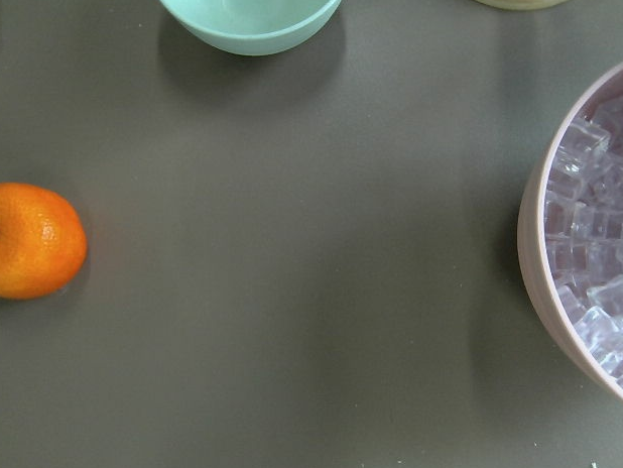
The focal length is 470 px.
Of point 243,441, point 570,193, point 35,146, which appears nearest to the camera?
point 570,193

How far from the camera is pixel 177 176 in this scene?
1.067ft

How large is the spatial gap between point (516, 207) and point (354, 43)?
163mm

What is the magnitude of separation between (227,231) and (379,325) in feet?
0.394

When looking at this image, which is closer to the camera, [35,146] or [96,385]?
[96,385]

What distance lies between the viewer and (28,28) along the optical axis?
344mm

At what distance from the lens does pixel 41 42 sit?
0.342 metres

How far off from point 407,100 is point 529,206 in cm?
13.2

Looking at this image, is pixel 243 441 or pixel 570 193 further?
pixel 243 441

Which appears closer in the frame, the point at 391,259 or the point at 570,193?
the point at 570,193

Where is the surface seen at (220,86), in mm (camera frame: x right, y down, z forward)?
(-66, -106, 334)

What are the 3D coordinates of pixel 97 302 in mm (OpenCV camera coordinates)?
(-144, 46, 313)

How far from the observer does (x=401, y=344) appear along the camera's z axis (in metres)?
0.306

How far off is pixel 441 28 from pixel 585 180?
0.150m

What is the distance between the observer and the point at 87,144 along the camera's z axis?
1.082 feet

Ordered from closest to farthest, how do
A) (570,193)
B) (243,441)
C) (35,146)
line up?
(570,193) < (243,441) < (35,146)

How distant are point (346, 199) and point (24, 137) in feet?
0.767

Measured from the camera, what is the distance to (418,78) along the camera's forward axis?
1.089 ft

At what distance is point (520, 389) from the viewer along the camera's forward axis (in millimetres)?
300

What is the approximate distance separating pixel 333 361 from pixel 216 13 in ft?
0.847

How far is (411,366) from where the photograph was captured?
0.998ft

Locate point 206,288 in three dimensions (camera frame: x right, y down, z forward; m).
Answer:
(-0.071, 0.037, 0.313)

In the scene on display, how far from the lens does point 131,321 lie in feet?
1.020
